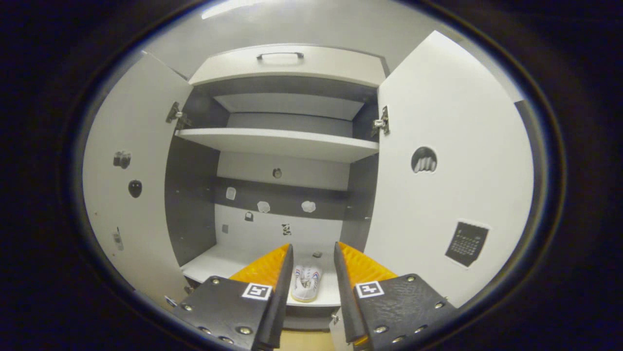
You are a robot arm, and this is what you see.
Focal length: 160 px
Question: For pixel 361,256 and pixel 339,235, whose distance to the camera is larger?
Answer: pixel 339,235

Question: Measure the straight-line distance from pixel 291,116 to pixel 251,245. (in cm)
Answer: 57.5

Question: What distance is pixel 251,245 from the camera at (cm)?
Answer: 52.8

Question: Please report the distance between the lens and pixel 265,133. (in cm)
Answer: 27.6

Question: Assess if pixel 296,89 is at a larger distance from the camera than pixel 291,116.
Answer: no

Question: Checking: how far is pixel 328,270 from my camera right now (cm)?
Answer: 48.7

